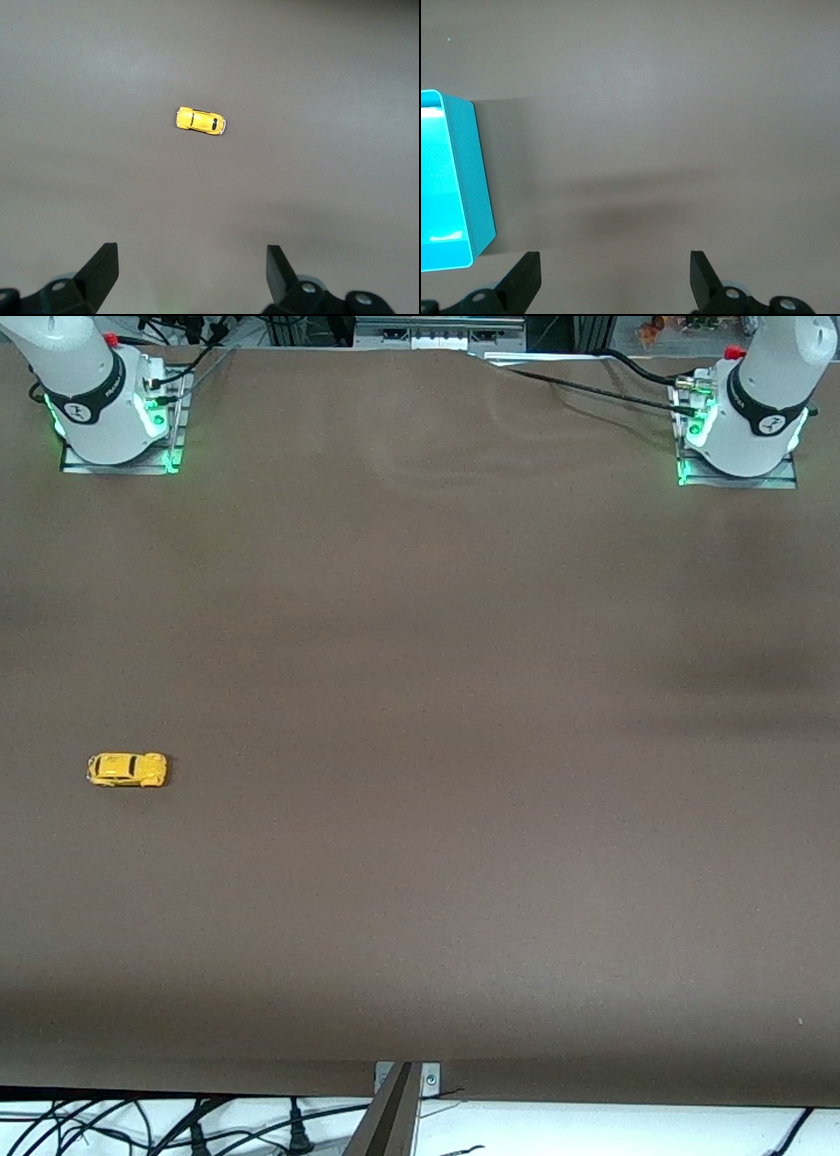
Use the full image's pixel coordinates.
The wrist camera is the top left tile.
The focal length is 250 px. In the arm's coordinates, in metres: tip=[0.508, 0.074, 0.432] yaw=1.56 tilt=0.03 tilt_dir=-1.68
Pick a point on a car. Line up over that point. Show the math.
Car: pixel (200, 121)
Spot straight below the gripper: (210, 162)
Offset right in the image ≈ -0.018 m
Offset up in the image ≈ 0.095 m
Image right, in the arm's axes = (cos(yaw), sin(yaw)) = (cos(1.56), sin(1.56)) = (0.011, 1.000)
Image up, in the arm's axes = (-sin(yaw), cos(yaw)) = (-1.000, 0.011)
Move = offset right · image right + offset up · image up = -0.018 · (0.011, 1.000) + 0.095 · (-1.000, 0.011) = (-0.095, -0.017) m
Goal = tip + move = (0.508, 0.074) + (-0.095, -0.017) = (0.413, 0.057) m
Length of the move = √((-0.095)² + (-0.017)²) = 0.097 m
Lined up before the move (within 0.02 m)? 0.097 ≥ 0.02, so no
